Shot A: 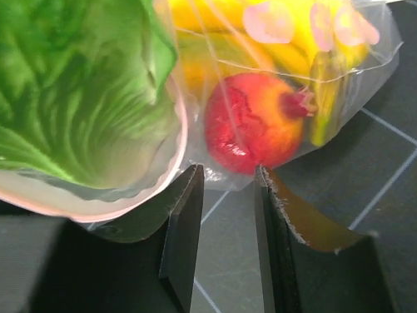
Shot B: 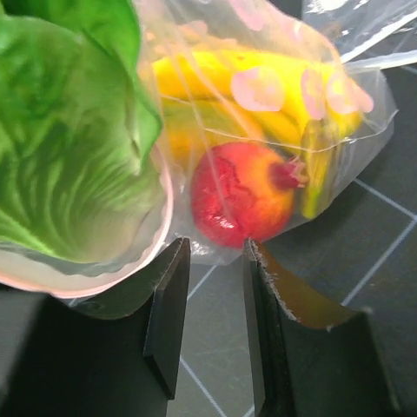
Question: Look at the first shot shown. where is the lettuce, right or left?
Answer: left

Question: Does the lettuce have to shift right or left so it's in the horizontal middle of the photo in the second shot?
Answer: right

